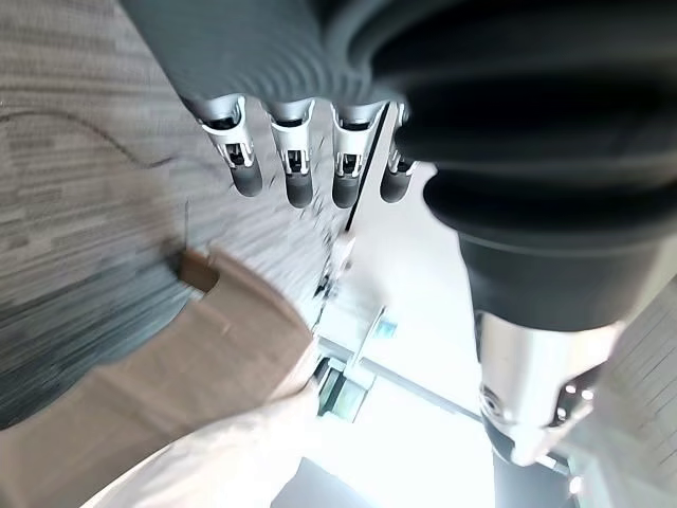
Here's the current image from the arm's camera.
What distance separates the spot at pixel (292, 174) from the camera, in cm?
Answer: 15.9 centimetres
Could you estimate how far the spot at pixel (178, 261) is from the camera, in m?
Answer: 1.082 metres
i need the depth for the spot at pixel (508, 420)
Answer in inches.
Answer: 5.8 inches
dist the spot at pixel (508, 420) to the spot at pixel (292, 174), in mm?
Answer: 149 millimetres
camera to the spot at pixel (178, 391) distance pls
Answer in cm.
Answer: 64.7 centimetres
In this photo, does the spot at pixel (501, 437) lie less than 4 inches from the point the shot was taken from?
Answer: No
